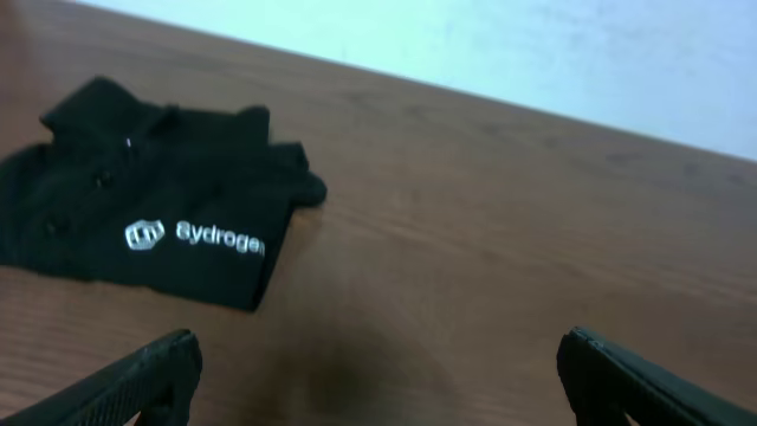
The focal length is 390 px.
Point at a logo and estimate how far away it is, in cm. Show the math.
Location: (146, 231)
Edge pixels: (125, 235), (163, 235)
Size in the image = 163 - 125 = 38 px
Actual size ~ 2.3 cm
Distance = focal length * actual size / size in the image = 390 * 2.3 / 38 = 23.6 cm
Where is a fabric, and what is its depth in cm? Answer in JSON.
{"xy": [150, 201], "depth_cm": 27.1}
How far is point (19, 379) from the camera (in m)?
0.216
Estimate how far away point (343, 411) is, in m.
0.241
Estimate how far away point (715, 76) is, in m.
0.583
